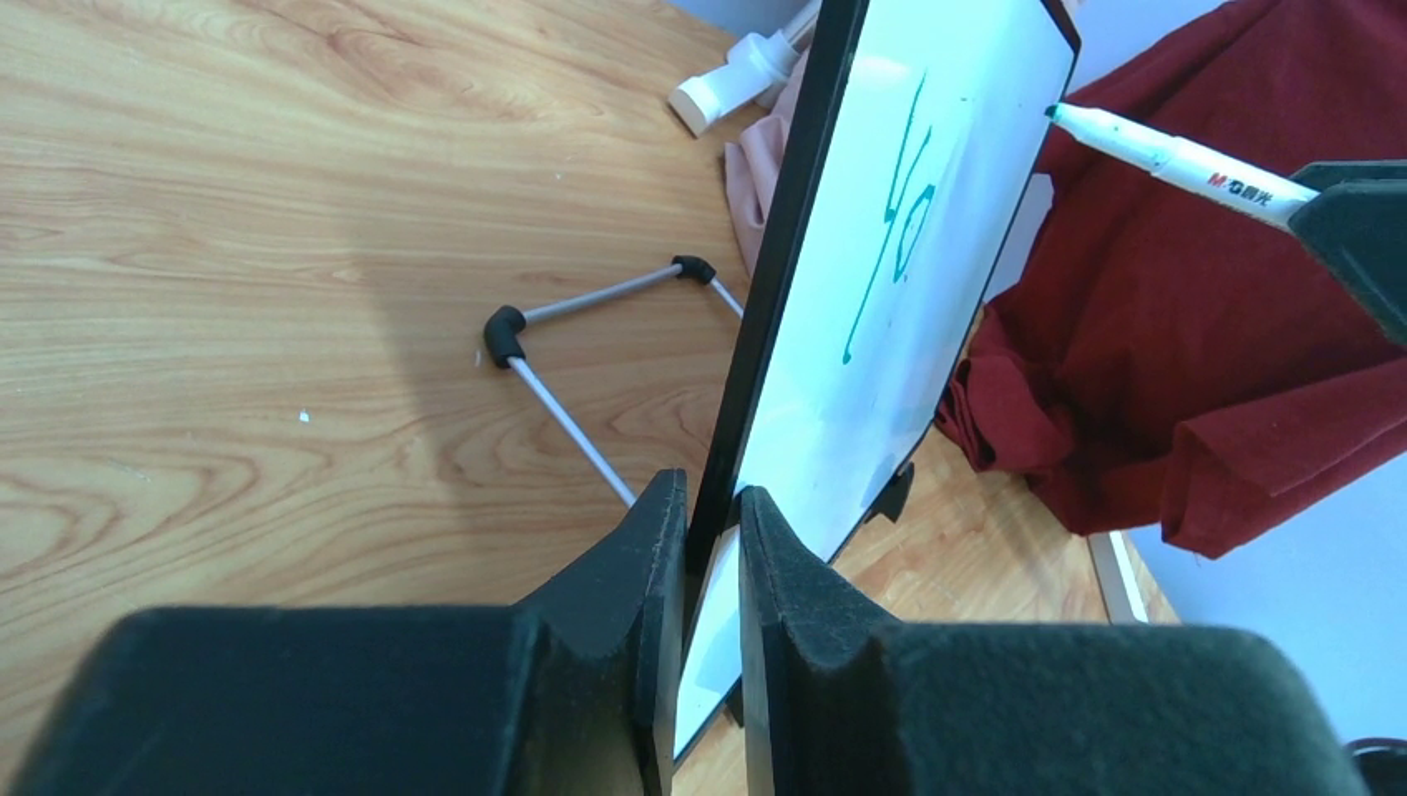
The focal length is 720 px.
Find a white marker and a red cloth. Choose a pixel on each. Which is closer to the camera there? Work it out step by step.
White marker: at (1180, 161), depth ≈ 17.0 cm
Red cloth: at (1180, 382), depth ≈ 54.9 cm
Comparison: 17.0 < 54.9
Closer to the camera: white marker
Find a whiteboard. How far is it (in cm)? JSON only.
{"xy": [876, 261], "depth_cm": 15.8}
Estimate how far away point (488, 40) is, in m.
0.345
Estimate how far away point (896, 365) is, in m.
0.225
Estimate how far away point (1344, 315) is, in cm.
46.2
